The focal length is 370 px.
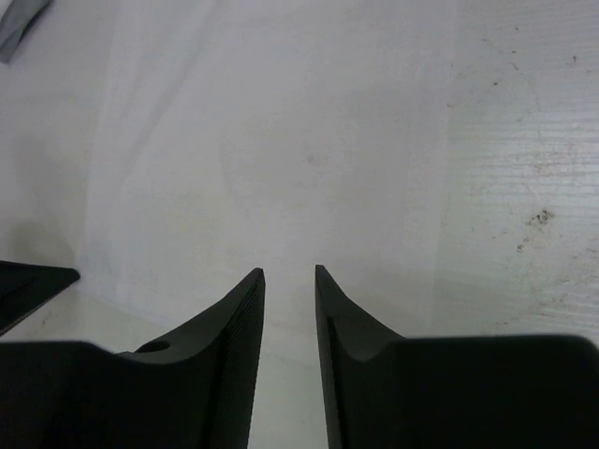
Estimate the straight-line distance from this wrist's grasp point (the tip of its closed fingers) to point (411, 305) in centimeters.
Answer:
9.6

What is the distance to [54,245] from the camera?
0.39 m

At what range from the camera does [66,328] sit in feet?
1.23

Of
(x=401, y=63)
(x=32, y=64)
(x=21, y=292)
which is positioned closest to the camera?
(x=401, y=63)

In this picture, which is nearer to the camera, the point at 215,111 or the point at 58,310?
the point at 215,111

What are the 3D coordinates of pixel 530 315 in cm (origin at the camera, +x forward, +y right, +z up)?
(18.4, 11.6, -4.4)

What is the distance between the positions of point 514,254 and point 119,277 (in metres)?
0.32

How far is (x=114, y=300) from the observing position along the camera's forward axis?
340 mm

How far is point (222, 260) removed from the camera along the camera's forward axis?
28.0 cm

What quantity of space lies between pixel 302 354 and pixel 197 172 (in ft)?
0.53

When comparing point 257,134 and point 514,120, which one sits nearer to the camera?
point 514,120

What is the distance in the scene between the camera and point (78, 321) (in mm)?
368

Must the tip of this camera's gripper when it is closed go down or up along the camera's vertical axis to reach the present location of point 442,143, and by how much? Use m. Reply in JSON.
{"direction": "up", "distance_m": 0.067}

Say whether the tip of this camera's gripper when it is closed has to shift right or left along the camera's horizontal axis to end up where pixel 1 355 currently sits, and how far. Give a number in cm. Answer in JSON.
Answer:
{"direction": "left", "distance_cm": 2.3}

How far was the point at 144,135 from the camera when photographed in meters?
0.33

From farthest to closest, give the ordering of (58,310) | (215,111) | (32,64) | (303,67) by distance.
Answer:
(32,64)
(58,310)
(215,111)
(303,67)

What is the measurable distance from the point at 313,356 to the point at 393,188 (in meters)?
0.12

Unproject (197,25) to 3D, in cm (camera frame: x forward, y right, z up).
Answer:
(30.4, -8.7, 16.9)

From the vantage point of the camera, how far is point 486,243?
0.20 m

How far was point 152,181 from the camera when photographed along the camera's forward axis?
322 mm

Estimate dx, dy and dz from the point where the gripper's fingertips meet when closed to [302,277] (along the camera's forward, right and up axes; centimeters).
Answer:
(9.7, 0.6, -1.4)

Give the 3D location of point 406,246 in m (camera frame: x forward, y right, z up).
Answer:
(0.215, 0.061, -0.011)

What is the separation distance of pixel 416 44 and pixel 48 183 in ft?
1.32

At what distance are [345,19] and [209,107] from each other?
123mm

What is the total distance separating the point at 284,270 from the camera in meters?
0.25

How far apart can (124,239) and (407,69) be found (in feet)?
0.90

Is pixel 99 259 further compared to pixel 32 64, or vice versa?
pixel 32 64
